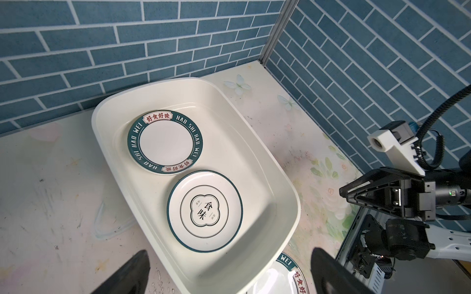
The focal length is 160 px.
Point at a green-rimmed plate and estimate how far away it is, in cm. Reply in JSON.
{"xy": [164, 136], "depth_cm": 43.8}
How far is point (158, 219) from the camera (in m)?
0.362
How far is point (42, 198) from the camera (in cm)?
32.5
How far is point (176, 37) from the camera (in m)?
0.457
